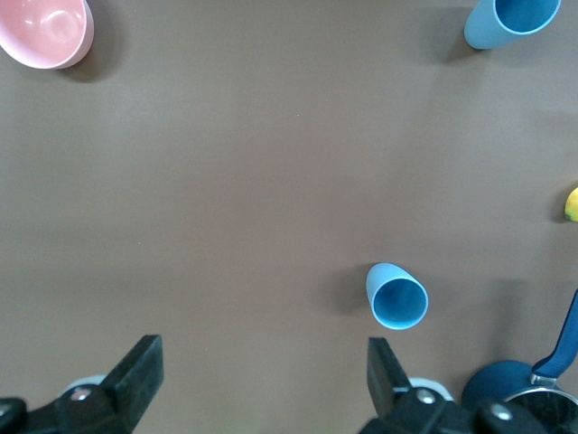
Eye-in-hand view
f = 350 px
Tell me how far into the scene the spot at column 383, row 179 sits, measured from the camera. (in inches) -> Roughly 21.9 inches.
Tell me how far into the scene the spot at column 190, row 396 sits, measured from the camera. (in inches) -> Roughly 25.3 inches.
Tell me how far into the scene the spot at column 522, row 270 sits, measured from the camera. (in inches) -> Roughly 22.7 inches.
